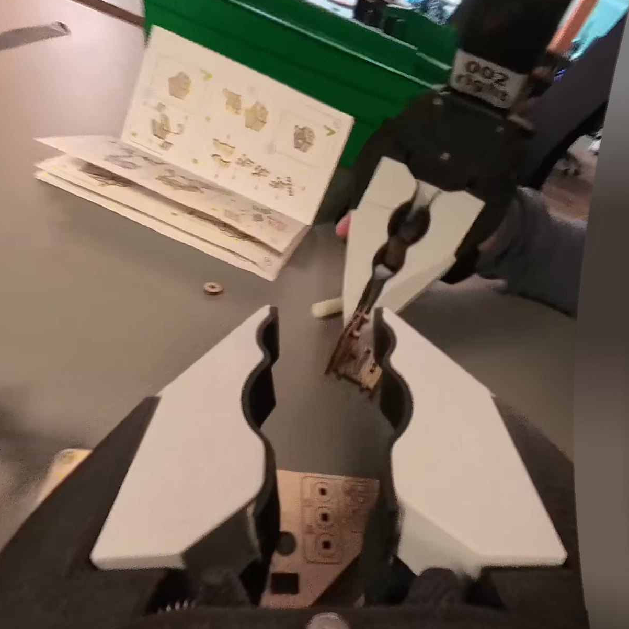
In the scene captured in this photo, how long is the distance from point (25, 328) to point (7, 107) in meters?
0.234

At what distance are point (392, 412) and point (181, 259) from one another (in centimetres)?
20.3

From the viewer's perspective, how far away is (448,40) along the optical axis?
1141mm

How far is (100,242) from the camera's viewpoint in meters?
0.259

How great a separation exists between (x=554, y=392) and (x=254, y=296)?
22.1cm

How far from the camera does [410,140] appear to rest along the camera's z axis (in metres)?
0.249

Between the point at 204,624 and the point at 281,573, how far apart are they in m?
0.114

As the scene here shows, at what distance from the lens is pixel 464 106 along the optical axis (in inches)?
10.22

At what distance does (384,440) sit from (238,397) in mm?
139

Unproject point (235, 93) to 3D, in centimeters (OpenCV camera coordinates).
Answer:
(-5.9, -16.6, 34.4)

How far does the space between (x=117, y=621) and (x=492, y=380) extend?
0.270 meters

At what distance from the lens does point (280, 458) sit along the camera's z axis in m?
0.186

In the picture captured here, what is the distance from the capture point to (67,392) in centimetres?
17.9

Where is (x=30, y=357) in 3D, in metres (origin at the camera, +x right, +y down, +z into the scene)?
(-0.122, 0.020, 0.187)

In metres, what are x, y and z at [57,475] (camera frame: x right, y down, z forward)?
(-0.091, 0.058, 0.148)

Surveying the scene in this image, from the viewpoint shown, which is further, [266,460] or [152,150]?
[152,150]

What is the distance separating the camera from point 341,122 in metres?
0.339

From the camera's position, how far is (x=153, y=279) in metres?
0.249

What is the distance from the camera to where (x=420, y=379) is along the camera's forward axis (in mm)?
98
